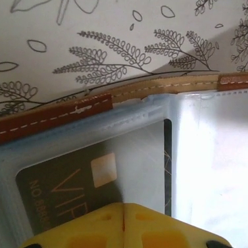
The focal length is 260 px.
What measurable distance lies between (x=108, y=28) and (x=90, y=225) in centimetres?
6.0

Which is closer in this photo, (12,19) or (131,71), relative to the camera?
(12,19)

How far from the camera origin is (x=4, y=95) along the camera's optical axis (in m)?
0.07

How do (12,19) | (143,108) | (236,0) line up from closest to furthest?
(12,19), (143,108), (236,0)

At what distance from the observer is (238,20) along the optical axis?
0.368 ft

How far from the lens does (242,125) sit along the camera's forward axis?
0.10 meters

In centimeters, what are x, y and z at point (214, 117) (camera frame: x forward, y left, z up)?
(9.5, -3.3, 0.2)

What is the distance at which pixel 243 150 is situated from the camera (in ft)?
0.34

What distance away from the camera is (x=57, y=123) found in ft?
0.25

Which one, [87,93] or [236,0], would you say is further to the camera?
[236,0]

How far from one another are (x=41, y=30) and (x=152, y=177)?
6.2 cm

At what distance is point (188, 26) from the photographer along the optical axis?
0.10m

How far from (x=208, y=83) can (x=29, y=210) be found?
2.90 inches

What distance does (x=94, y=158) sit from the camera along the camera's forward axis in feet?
0.27

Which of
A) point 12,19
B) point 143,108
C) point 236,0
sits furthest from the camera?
point 236,0

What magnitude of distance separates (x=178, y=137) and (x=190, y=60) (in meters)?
0.03

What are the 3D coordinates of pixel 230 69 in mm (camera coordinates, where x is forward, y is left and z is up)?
(121, -50, 26)

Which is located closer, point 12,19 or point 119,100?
point 12,19

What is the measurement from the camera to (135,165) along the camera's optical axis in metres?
0.09

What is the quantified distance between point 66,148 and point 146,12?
5.2 centimetres

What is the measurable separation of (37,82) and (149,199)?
0.06m

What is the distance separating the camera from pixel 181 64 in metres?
0.10

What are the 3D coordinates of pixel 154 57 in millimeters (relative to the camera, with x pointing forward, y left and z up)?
(95, -11, 25)
